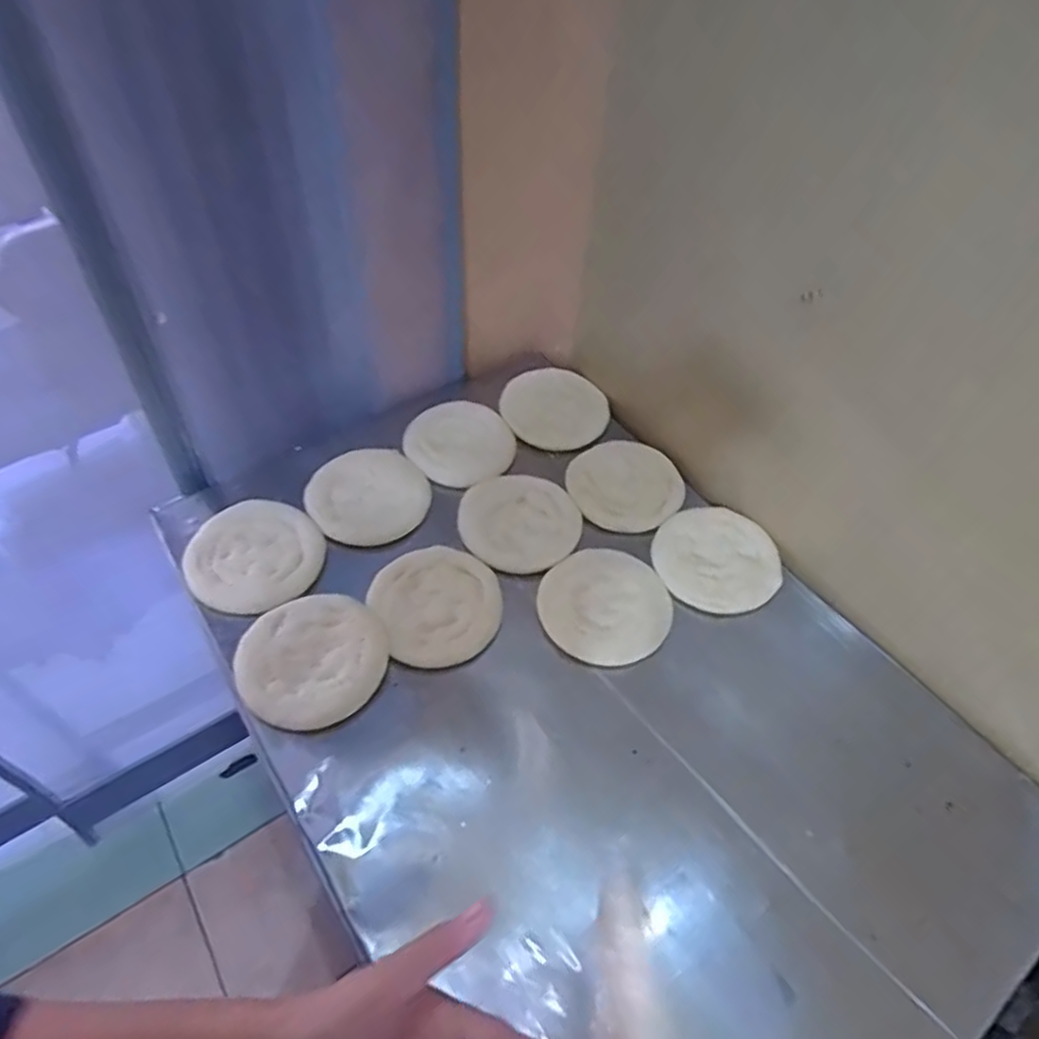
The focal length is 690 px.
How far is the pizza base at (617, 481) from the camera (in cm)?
91.5
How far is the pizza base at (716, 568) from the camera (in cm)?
83.6
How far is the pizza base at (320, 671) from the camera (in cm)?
72.7
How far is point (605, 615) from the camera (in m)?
0.781
